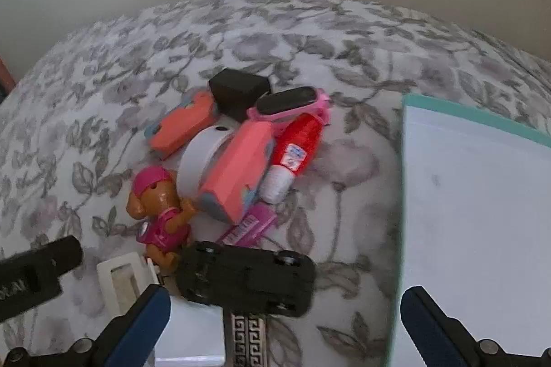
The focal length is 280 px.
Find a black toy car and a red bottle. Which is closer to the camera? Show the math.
Black toy car: at (231, 277), depth ≈ 13.8 cm
Red bottle: at (297, 146), depth ≈ 19.5 cm
Comparison: 13.8 < 19.5
Closer: black toy car
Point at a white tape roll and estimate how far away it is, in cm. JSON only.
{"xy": [201, 150], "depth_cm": 17.1}
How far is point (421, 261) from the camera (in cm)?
16.6
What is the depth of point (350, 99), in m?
0.24
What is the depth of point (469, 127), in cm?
20.0
